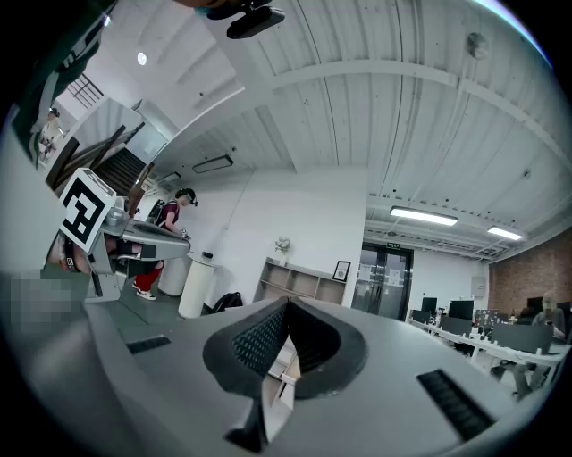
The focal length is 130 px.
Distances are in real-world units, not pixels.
The spot at (359, 179) and the spot at (191, 304) are 268 cm apart.
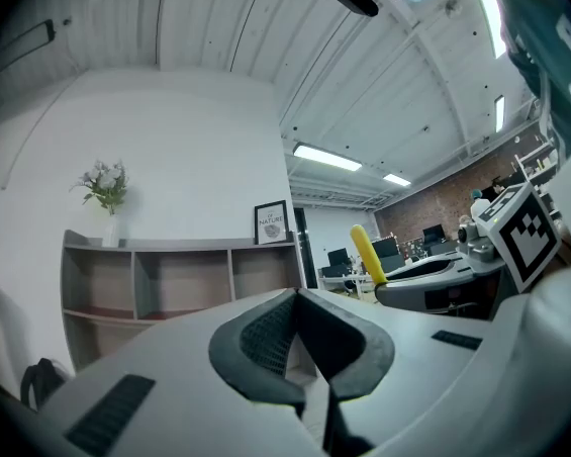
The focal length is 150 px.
The spot at (376, 287) and the spot at (179, 302) are 66 cm apart.
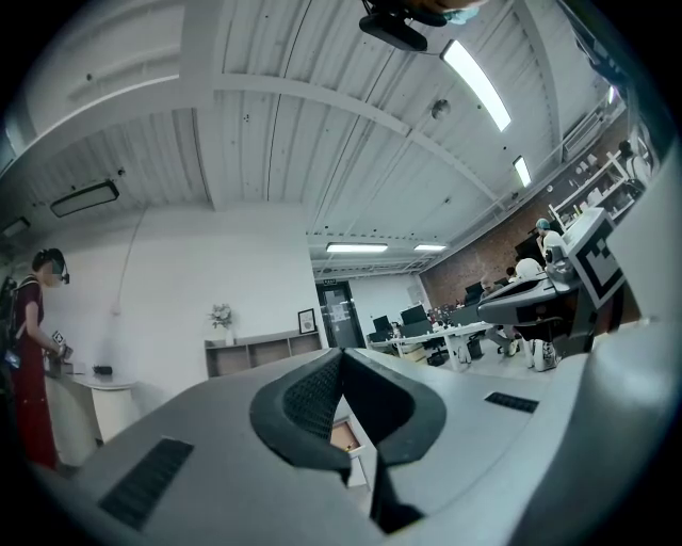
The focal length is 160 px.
The spot at (210, 307) and the spot at (470, 284) are 622 cm apart.
